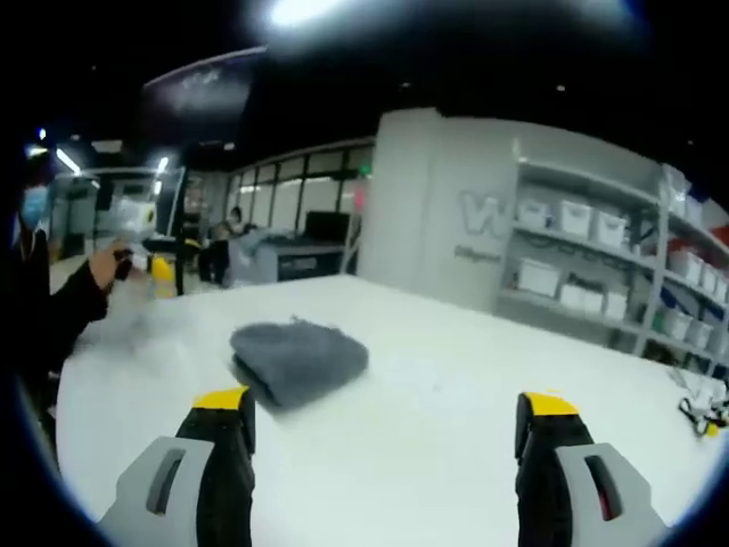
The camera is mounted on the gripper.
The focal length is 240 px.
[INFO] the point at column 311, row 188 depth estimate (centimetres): 402.6
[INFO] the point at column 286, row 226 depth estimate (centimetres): 436.9
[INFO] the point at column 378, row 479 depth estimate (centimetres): 19.5
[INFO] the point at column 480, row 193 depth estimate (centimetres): 229.4
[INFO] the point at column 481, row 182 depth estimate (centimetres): 227.0
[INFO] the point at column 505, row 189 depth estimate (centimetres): 215.6
